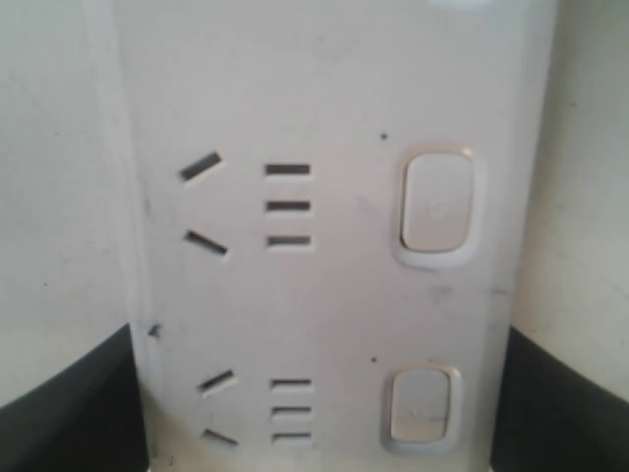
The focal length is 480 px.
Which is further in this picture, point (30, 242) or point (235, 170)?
point (30, 242)

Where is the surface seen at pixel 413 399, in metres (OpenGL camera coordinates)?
(0.015, -0.028, -0.074)

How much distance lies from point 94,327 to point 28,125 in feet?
0.150

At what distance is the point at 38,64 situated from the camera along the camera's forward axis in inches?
3.66

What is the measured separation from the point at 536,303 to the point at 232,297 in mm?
71

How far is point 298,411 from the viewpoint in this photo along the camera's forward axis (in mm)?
76

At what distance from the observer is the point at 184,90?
0.060 m

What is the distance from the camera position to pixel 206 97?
2.37 inches

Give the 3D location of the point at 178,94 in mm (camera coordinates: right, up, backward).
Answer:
(-17, 15, -60)

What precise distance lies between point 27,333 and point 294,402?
0.072m

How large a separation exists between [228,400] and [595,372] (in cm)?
8.6

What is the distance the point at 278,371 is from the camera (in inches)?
2.87

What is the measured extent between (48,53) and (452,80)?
0.249ft

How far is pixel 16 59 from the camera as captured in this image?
9.3 centimetres

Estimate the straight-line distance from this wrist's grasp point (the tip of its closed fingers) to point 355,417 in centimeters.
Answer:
4.4

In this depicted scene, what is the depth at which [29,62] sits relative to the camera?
93 mm

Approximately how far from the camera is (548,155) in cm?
9.6

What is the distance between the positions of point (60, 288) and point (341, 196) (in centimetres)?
7.7

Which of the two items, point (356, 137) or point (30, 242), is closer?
point (356, 137)

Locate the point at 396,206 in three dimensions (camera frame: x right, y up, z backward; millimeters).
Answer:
(11, 1, -63)

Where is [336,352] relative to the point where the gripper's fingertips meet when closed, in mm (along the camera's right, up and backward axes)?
(2, 11, 47)

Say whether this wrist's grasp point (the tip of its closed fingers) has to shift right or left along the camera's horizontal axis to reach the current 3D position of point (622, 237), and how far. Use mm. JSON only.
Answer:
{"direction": "right", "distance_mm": 63}

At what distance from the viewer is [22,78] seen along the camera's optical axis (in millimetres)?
94
